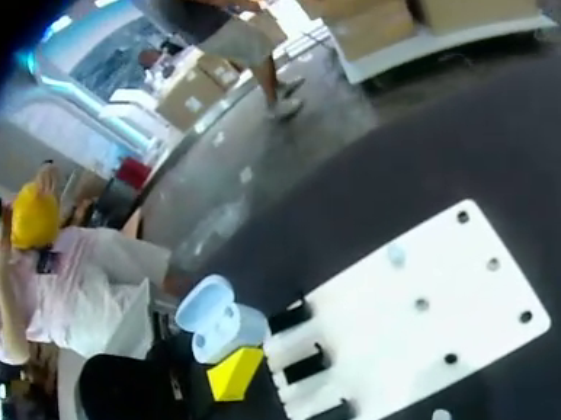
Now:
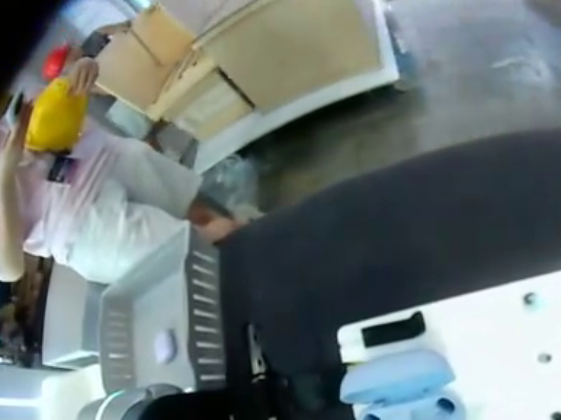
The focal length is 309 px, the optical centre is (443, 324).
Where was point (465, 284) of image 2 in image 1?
[344, 262]
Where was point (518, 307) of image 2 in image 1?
[387, 267]
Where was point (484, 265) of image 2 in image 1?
[357, 242]
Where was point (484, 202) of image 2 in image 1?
[353, 193]
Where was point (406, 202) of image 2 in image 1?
[295, 215]
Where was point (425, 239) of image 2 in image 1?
[311, 238]
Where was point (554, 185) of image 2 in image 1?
[410, 156]
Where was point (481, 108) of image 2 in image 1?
hidden
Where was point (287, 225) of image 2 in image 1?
[219, 263]
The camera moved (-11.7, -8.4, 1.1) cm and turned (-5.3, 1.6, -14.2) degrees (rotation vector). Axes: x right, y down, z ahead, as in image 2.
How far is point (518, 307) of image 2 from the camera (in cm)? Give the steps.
Same point in image 1: (387, 267)
Lens distortion: small
With the camera's turn undone = (387, 267) rotated by (5.3, -1.6, 14.2) degrees = (396, 223)
Shift in x = 396 - 518 = -122 px
Pixels from centre = 396 - 443 = -47 px
Depth = (focal length · move right - pixels from centre · move ahead) / shift = (309 · (-11.7) - (-47) · 1.1) / (-122) = (-3615.3 - (-51.7)) / (-122) = -3563.6 / (-122) = 29.2 cm
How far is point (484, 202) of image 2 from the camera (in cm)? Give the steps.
Same point in image 1: (353, 193)
Lens distortion: too large to triangulate
Estimated depth ≈ 31.1 cm
